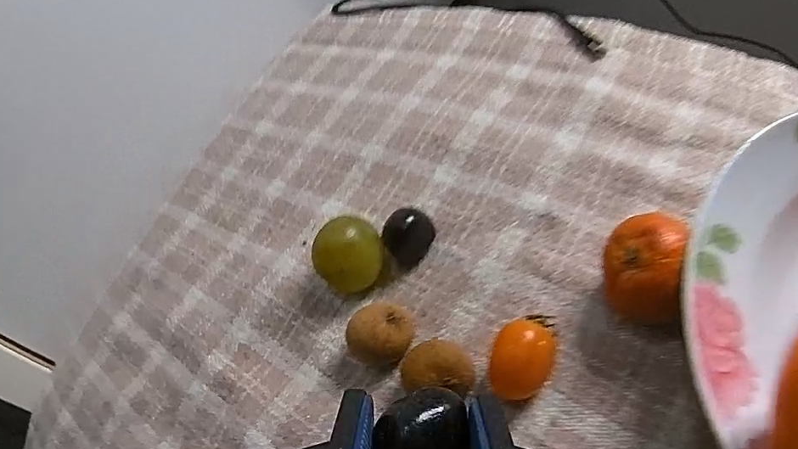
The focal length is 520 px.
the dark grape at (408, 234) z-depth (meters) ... 0.229
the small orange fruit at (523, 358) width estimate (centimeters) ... 2.4
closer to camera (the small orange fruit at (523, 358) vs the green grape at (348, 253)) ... small orange fruit
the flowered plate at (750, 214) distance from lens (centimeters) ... 16.1
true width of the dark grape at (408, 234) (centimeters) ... 2.3
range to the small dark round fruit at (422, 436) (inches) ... 4.5
